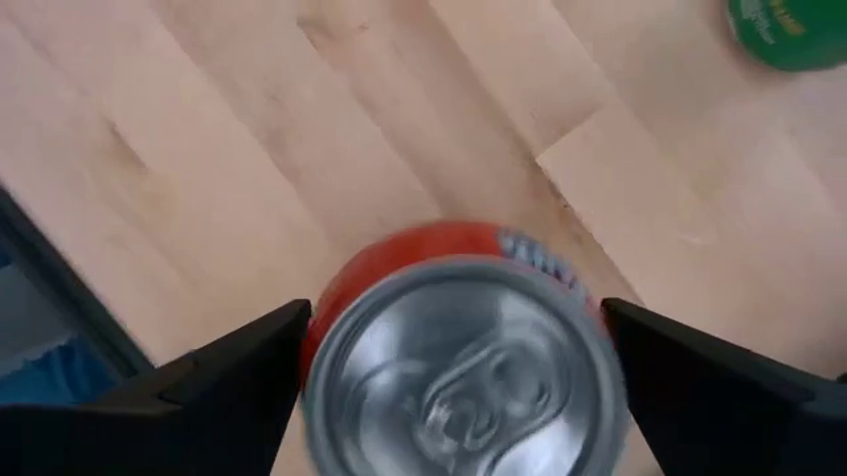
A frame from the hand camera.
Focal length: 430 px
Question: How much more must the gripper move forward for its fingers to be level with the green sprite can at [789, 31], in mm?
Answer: About 78mm, forward only.

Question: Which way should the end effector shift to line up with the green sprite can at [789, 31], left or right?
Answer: That's right.

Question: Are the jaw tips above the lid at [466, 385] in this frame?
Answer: Yes.

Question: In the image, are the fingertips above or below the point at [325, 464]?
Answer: The fingertips appear above the point at [325, 464] in the image.

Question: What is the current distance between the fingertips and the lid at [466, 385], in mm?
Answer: It measures 40mm.

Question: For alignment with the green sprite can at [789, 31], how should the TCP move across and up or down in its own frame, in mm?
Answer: It's 125mm to the right and 73mm up.

